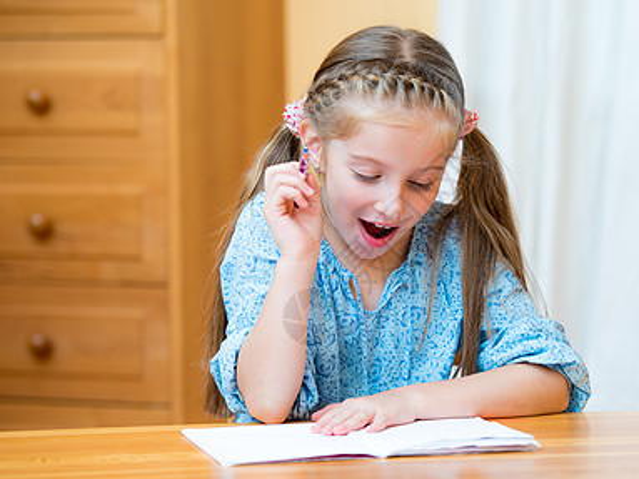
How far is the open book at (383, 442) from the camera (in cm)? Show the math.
Opposite edges: (197, 446), (531, 435)
Actual size ≈ 34.8 cm
Size in pixels = sqrt((531 - 197)^2 + (446 - 435)^2) = 334 px
Focal length ≈ 1830 px
Depth = focal length * actual size / size in pixels = 1830 * 34.8 / 334 = 190.7 cm
